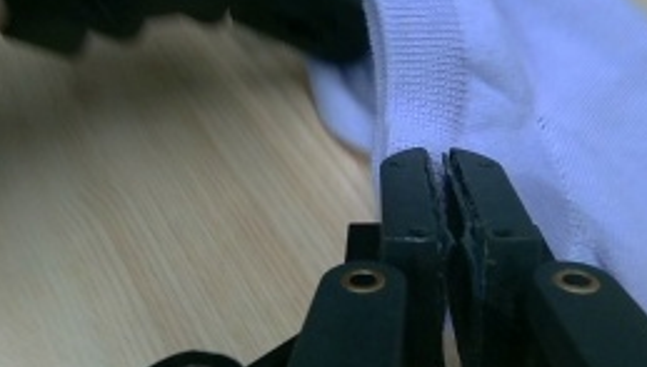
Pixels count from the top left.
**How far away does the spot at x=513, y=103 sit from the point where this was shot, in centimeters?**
Approximately 10.0 cm.

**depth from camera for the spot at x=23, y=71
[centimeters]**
Somewhere near 19.7 cm.

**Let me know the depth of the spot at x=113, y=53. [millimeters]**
Estimated at 190 mm.

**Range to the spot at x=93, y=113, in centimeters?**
Close to 17.8 cm.

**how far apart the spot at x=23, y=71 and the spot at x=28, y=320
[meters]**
Around 0.094 m.

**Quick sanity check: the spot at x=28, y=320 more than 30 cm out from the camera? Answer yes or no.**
no

